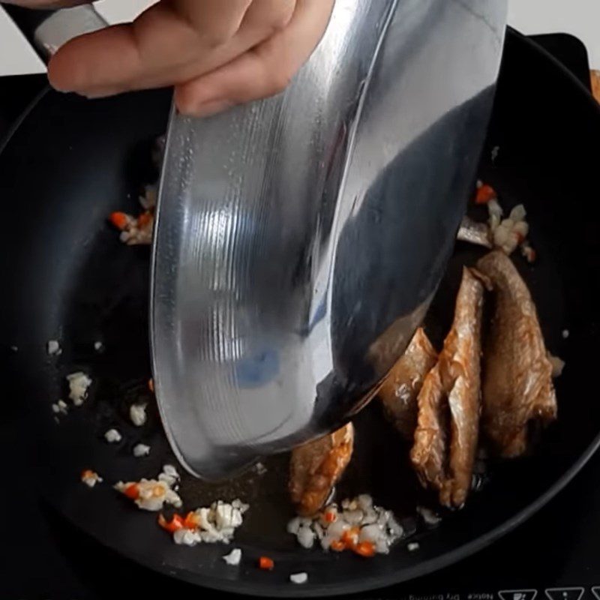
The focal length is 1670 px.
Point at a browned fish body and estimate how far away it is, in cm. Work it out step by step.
Pixel: (453, 403)
Edge pixels: (439, 500), (471, 271)
Size in pixels = √((471 − 439)² + (500 − 271)²) = 231 px
Real size ≈ 10.0 cm
Depth = focal length × real size / size in pixels = 1670 × 10.0 / 231 = 72.3 cm
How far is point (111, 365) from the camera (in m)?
0.779
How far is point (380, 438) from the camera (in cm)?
74.2
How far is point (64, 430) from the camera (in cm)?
76.1
